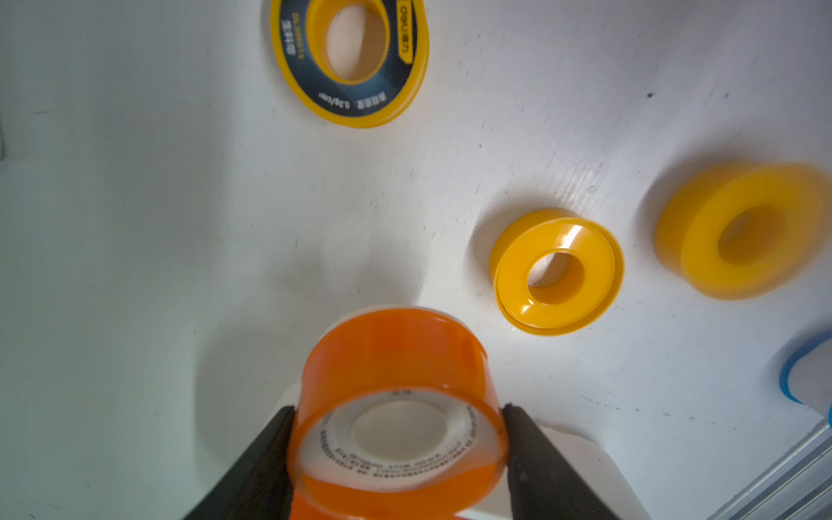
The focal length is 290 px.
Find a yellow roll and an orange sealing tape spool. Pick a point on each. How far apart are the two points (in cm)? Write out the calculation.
Yellow roll: pixel (553, 309), depth ~ 13.8 cm
Orange sealing tape spool: pixel (743, 222), depth ~ 12.9 cm
Offset across the image ~ 8.9 cm
Depth offset = 13.8 - 12.9 = 0.9 cm
Straight-line distance = sqrt(offset across the image**2 + depth offset**2) = sqrt(8.9**2 + 0.9**2) = 8.9 cm
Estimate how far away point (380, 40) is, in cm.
11.2
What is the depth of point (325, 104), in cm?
10.8
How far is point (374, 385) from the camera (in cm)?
6.9
